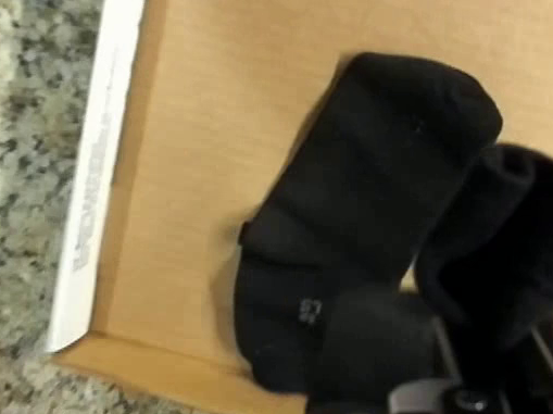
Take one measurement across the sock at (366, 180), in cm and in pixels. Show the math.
Actual size: about 17.4 cm
Edge pixels: (247, 360), (444, 65)
Size in the image = sqrt((444 - 247)^2 + (360 - 65)^2) = 355 px
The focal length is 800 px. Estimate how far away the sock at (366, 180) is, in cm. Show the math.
Depth = focal length * actual size / size in the image = 800 * 17.4 / 355 = 39.2 cm
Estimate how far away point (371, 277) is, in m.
0.401
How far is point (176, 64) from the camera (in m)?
0.383
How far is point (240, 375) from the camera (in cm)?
42.5
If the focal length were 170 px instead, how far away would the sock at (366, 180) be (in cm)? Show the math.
Depth = focal length * actual size / size in the image = 170 * 17.4 / 355 = 8.3 cm
